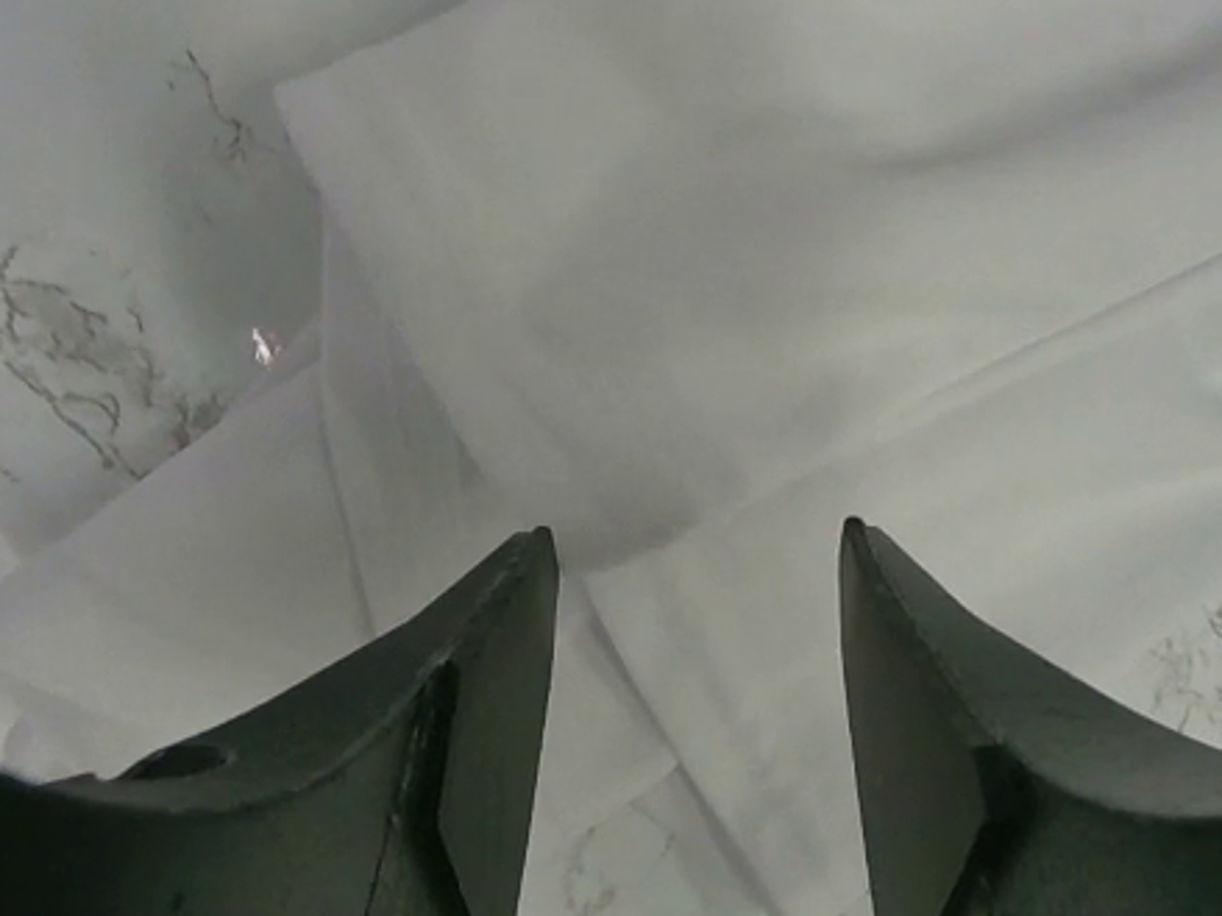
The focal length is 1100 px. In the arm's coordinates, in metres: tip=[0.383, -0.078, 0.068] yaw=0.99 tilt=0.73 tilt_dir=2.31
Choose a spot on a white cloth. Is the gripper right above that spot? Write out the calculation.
White cloth: at (1061, 212)
Spot straight below the gripper: (639, 482)
Error right in the image ≈ 0.078 m
Error up in the image ≈ 0.047 m
Image right, in the arm's axes = (cos(yaw), sin(yaw)) = (cos(0.99), sin(0.99)) = (0.549, 0.836)
Image up, in the arm's axes = (-sin(yaw), cos(yaw)) = (-0.836, 0.549)
Move = error right × image right + error up × image up = 0.078 × (0.549, 0.836) + 0.047 × (-0.836, 0.549) = (0.004, 0.091) m
Target = tip + move = (0.383, -0.078) + (0.004, 0.091) = (0.387, 0.013) m
Distance to move = √(0.004² + 0.091²) = 0.091 m
Lined up (within 0.02 m)? 0.091 ≥ 0.02, so no
